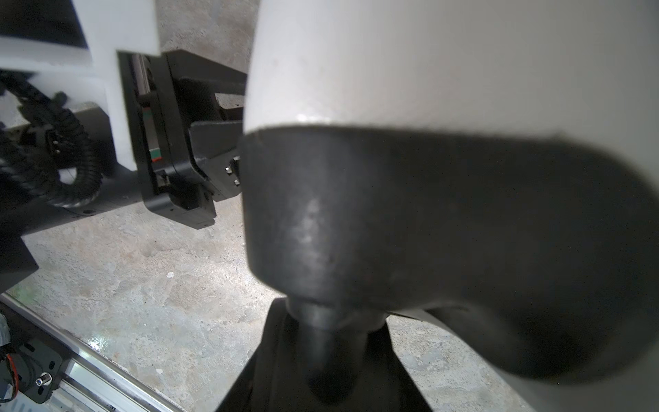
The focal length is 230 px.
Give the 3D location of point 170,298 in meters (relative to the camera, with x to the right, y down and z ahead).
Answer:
(-0.173, 0.084, 0.273)

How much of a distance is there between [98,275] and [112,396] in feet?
0.465

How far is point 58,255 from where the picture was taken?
28.5cm

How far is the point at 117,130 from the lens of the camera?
103 mm

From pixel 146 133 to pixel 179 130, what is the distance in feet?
0.048

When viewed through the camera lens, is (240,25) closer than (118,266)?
Yes

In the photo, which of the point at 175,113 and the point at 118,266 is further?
the point at 118,266

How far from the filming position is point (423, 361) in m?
0.249

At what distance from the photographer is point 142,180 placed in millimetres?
107

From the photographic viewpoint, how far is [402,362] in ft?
0.823

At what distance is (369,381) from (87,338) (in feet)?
1.281

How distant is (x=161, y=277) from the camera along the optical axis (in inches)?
10.74

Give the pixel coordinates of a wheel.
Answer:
(392,214)

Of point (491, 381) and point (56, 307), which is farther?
point (56, 307)

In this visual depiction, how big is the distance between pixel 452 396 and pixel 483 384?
0.114ft

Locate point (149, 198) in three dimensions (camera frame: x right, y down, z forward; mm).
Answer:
(-77, -10, 106)

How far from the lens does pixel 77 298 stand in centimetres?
28.6

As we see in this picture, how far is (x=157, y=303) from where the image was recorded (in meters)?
0.275
